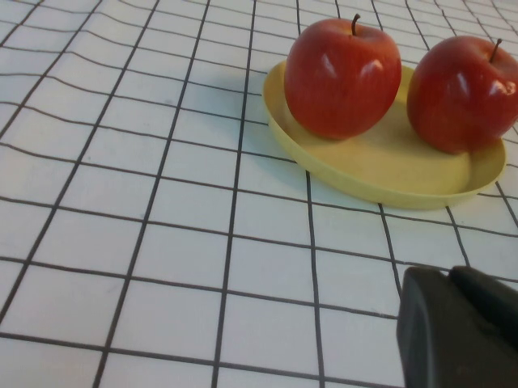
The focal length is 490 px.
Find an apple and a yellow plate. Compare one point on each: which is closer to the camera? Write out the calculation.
Apple: pixel (342, 76), depth ~ 30.9 cm
Yellow plate: pixel (385, 166), depth ~ 35.2 cm
Compare the depths: 30.9 < 35.2
Answer: apple
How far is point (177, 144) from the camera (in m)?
0.330
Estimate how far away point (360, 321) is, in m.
0.250
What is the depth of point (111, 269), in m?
0.247
